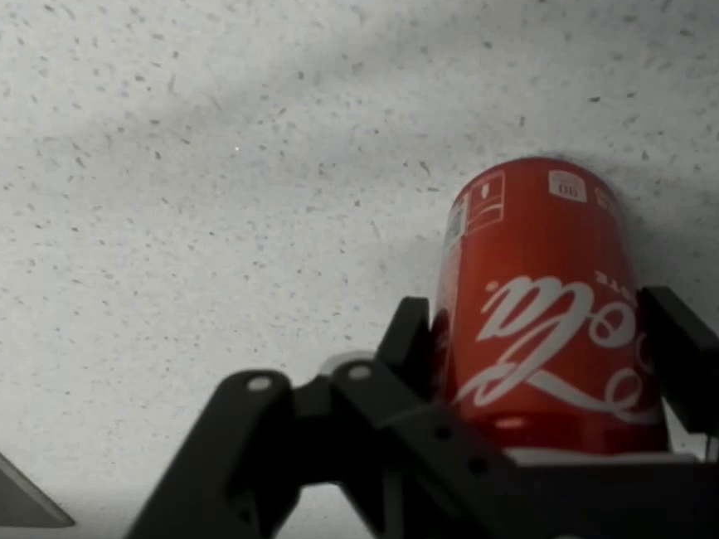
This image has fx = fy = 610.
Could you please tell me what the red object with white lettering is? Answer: A Coca-Cola can
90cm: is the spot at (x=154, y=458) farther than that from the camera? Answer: no
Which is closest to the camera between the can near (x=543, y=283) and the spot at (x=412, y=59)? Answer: the can near (x=543, y=283)
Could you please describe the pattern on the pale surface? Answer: Small dark and grey speckles
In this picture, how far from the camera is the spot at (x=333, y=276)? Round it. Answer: about 24cm
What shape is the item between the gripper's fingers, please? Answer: It is a cylinder.
